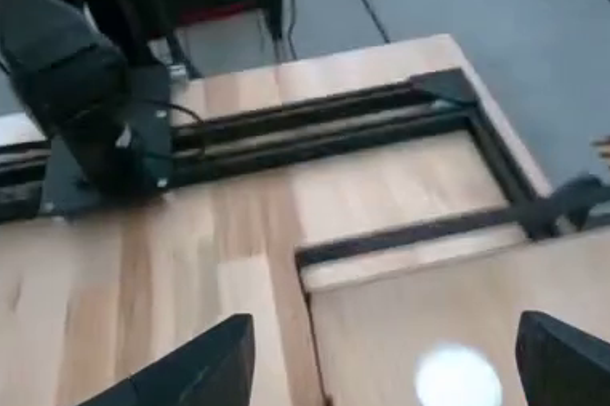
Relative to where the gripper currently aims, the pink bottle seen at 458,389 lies 2.7cm to the right and 4.3cm down.
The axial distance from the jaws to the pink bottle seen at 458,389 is 4.0cm.
